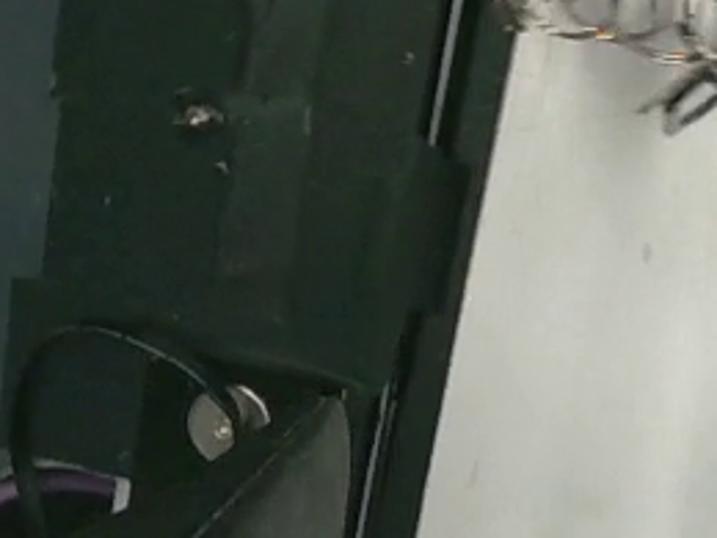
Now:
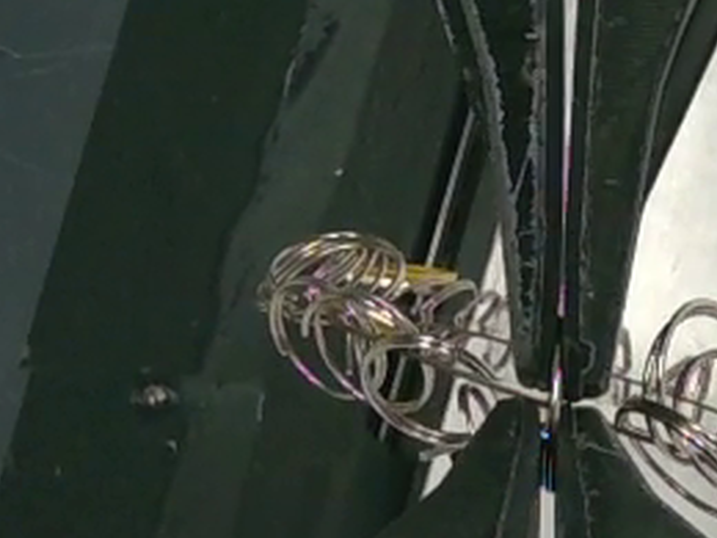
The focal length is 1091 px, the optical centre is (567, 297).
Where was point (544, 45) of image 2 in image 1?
moved
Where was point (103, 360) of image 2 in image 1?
[136, 83]
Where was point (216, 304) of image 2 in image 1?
[249, 16]
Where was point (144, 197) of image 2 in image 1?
out of view
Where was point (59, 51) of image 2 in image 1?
out of view
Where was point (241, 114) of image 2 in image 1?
out of view
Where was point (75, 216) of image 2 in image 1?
out of view
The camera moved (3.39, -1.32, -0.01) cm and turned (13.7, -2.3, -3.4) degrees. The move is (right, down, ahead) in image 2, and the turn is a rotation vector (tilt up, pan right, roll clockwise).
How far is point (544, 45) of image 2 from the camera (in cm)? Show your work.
Match in image 1: it moved, so can't triangulate
Depth ≈ 12.0 cm
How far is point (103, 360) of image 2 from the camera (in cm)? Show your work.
Match in image 1: (136, 83)
Lens distortion: small
Without the rotation = (136, 83) rotated by (-13.7, 2.3, 3.4) degrees = (199, 325)
Disparity in x = 199 - 103 = 96 px
Pixels from centre = 199 - 567 = -368 px
Depth = (focal length × move right - pixels from centre × move ahead) / disparity = (1091 × 3.39 - (-368) × (-0.01)) / 96 = (3698.49 - 3.68) / 96 = 3694.81 / 96 = 38.5 cm
